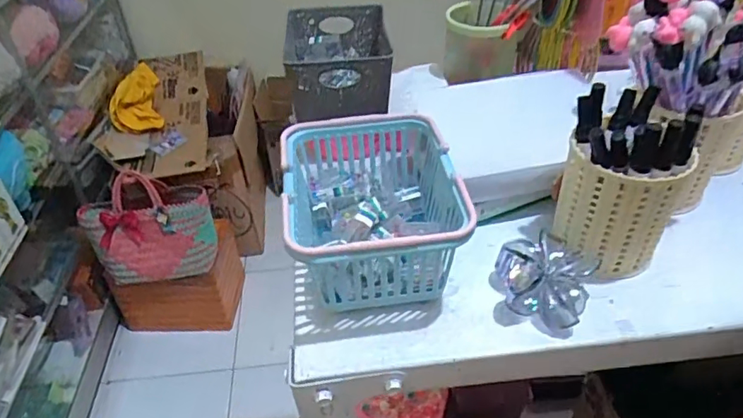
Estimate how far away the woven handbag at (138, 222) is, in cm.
146.8
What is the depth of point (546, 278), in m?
0.385
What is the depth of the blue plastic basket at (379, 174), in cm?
41.9
